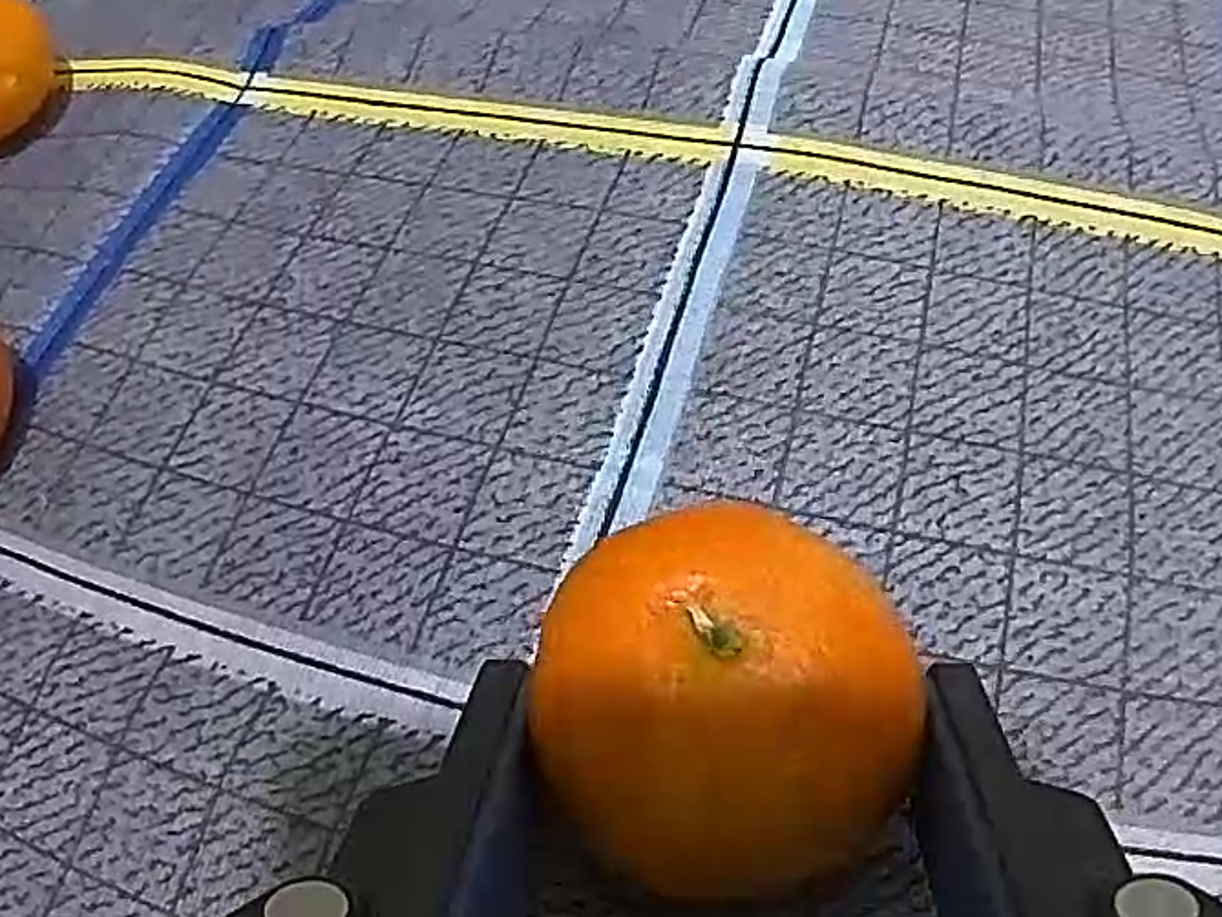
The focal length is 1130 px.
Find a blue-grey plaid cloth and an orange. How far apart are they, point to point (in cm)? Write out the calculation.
Blue-grey plaid cloth: pixel (1096, 355), depth ~ 16.6 cm
Orange: pixel (726, 700), depth ~ 9.8 cm
Difference in the image plane ~ 6.7 cm
Depth difference = 16.6 - 9.8 = 6.8 cm
Distance = sqrt(difference in the image plane**2 + depth difference**2) = sqrt(6.7**2 + 6.8**2) = 9.5 cm
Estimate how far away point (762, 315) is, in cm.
17.0
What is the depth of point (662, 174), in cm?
19.1
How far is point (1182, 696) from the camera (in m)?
0.129
